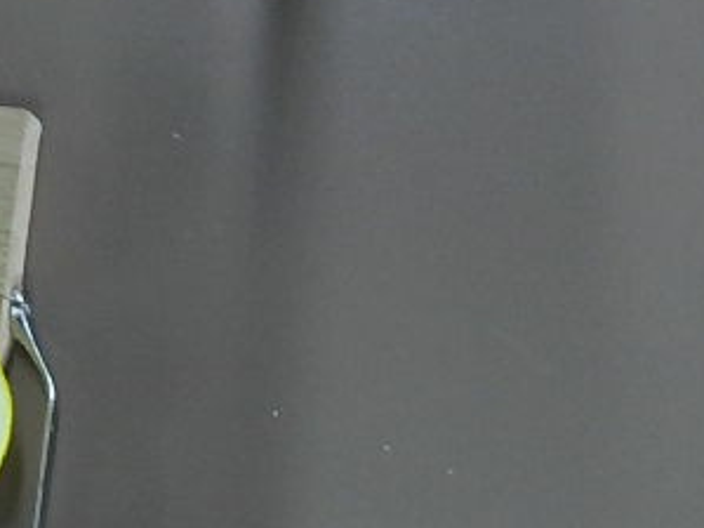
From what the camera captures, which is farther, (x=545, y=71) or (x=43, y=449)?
(x=545, y=71)

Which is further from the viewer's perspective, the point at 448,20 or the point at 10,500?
the point at 448,20

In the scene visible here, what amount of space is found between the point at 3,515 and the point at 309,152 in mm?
163

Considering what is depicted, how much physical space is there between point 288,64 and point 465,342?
0.12m

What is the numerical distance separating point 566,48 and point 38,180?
19.2 cm

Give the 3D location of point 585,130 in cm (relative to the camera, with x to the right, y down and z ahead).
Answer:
(8.0, -4.6, 38.5)

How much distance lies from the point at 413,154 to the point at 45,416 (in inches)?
6.12

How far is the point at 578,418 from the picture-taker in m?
0.38

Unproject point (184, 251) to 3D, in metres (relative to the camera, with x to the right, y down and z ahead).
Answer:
(-0.058, -0.004, 0.377)

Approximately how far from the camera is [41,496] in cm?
36.2

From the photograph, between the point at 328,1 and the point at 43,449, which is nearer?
the point at 43,449

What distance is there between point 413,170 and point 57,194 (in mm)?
125

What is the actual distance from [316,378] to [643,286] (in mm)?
115

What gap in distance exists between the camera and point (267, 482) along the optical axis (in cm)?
37.0

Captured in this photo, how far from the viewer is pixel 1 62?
1.252ft

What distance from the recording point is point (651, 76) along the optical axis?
0.39 meters

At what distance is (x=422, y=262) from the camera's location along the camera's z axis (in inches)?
14.92

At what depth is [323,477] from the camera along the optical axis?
14.59 inches

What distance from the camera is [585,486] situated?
373 millimetres

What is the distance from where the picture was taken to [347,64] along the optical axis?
385 mm

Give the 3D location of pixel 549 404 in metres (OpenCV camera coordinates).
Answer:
(0.066, 0.047, 0.376)
